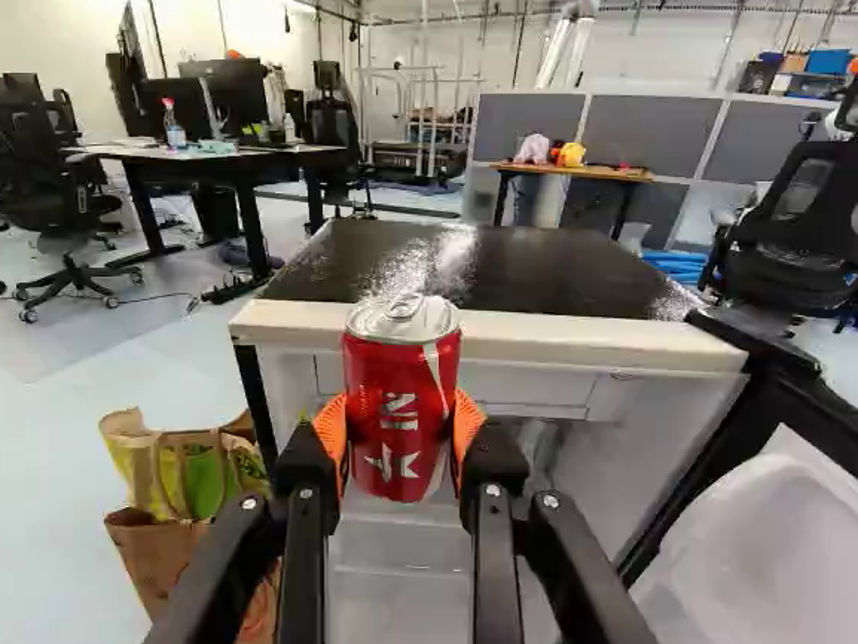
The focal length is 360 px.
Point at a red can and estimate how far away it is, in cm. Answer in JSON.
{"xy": [403, 339], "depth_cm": 16.1}
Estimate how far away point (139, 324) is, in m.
1.901
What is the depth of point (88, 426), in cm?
127.5
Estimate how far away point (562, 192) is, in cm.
290.0
